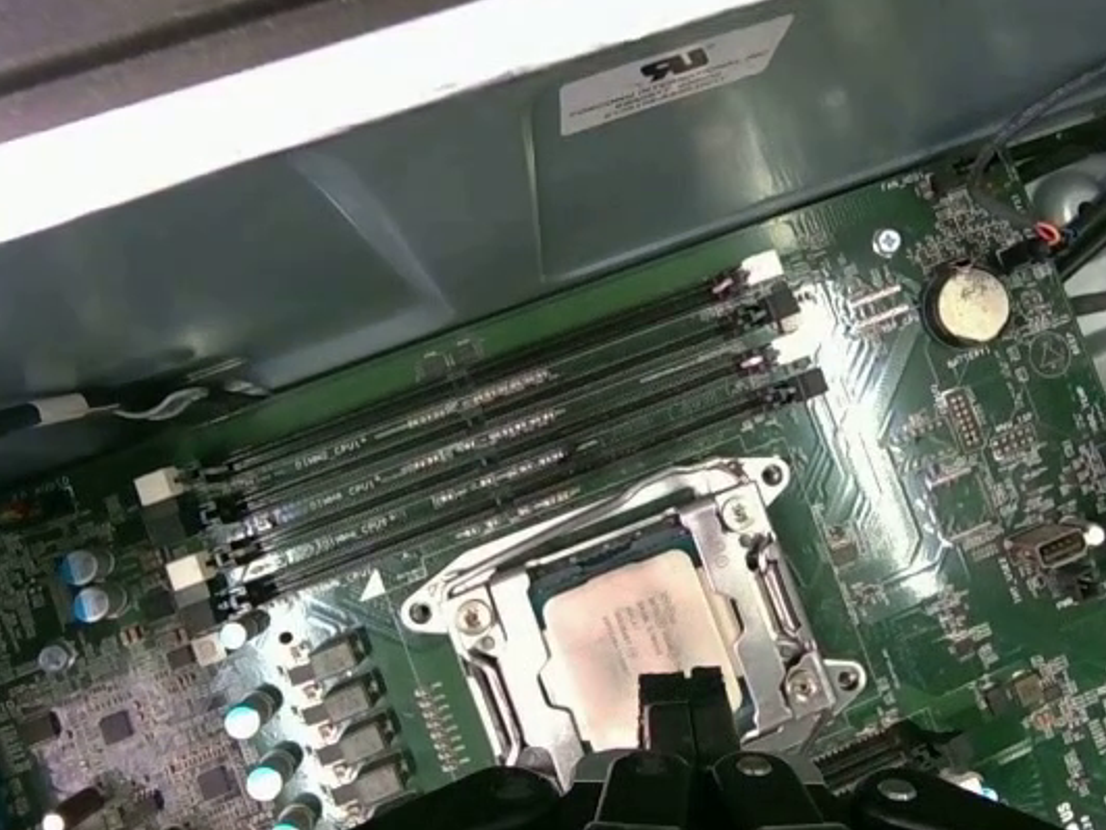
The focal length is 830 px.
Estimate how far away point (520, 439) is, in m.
0.205
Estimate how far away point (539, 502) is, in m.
0.205
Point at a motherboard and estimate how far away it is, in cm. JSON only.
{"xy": [379, 583], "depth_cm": 20.1}
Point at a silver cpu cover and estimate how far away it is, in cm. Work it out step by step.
Pixel: (662, 577)
Endpoints: (476, 702), (790, 587)
Size in the image = sqrt((790 - 476)^2 + (702 - 587)^2) = 334 px
Actual size ≈ 8.1 cm
Depth = focal length * actual size / size in the image = 830 * 8.1 / 334 = 20.1 cm
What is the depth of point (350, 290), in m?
0.150
